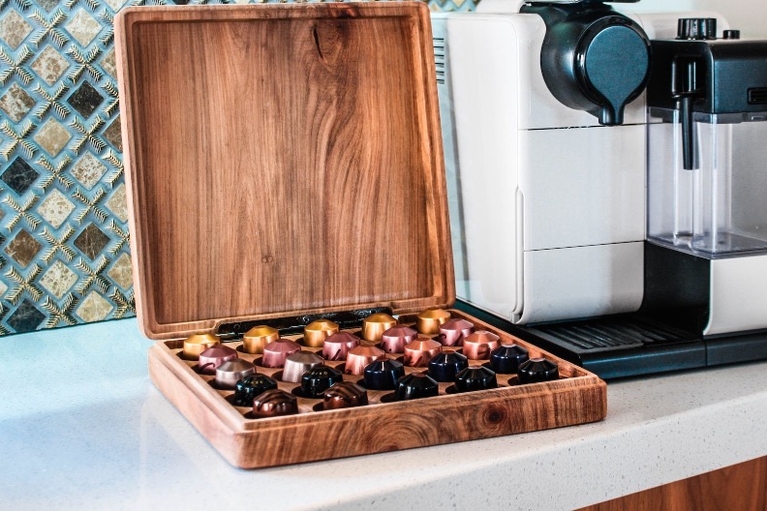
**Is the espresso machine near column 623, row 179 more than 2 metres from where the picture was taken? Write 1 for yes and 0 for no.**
0

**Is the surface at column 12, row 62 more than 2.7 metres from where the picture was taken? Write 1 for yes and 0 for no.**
0

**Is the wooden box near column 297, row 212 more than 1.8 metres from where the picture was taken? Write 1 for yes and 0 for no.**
0

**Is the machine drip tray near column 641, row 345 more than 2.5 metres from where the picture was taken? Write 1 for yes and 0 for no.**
0

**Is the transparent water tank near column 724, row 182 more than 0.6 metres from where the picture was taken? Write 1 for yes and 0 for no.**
1

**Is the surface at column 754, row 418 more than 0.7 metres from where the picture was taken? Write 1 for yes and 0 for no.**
1

